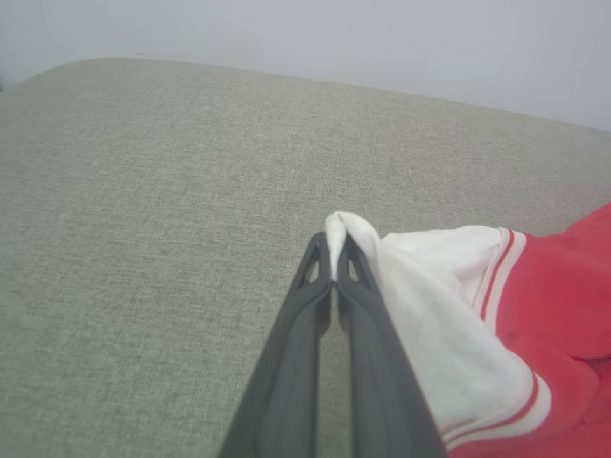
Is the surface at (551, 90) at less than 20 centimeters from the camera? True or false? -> False
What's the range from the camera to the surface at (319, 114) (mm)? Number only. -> 318
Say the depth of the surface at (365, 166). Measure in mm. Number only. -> 254
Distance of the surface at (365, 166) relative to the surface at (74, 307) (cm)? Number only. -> 21
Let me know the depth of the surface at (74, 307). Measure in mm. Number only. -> 170
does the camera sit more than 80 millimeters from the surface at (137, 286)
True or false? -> True
